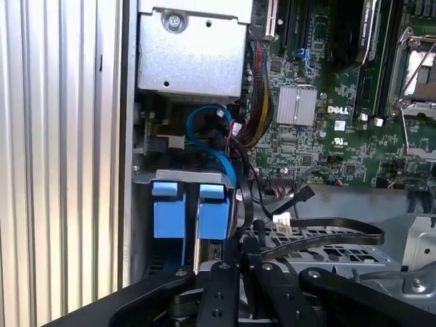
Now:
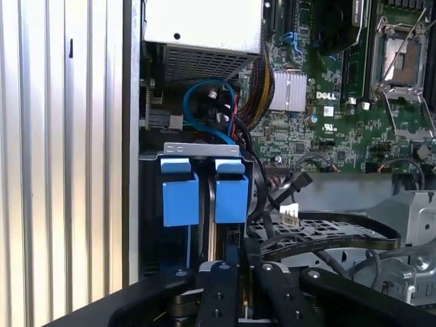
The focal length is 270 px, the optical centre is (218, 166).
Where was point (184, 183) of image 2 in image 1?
[173, 203]
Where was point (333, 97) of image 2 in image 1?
[346, 112]
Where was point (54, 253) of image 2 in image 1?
[83, 239]
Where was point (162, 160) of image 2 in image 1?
[154, 183]
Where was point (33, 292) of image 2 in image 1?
[66, 268]
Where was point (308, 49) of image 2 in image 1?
[322, 63]
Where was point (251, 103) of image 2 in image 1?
[251, 123]
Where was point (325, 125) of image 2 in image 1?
[336, 139]
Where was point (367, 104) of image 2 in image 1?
[380, 120]
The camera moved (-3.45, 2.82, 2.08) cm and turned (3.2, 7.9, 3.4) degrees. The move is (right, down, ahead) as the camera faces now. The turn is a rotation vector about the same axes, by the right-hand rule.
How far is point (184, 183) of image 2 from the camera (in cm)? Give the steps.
Same point in image 1: (173, 203)
Lens distortion: small
Without the rotation = (173, 203) rotated by (-3.2, -7.9, -3.4) degrees = (136, 224)
Disparity in x = 136 - 184 = -48 px
Pixels from centre = 136 - 218 = -82 px
Depth = (focal length * move right - pixels from centre * move ahead) / disparity = (270 * (-3.45) - (-82) * 2.08) / (-48) = (-931.5 - (-170.56)) / (-48) = -760.94 / (-48) = 15.9 cm
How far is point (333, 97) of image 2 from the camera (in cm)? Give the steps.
Same point in image 1: (346, 112)
Lens distortion: small
Without the rotation = (346, 112) rotated by (-3.2, -7.9, -3.4) degrees = (299, 124)
Disparity in x = 299 - 333 = -34 px
Pixels from centre = 299 - 218 = 81 px
Depth = (focal length * move right - pixels from centre * move ahead) / disparity = (270 * (-3.45) - 81 * 2.08) / (-34) = (-931.5 - 168.48) / (-34) = -1099.98 / (-34) = 32.4 cm
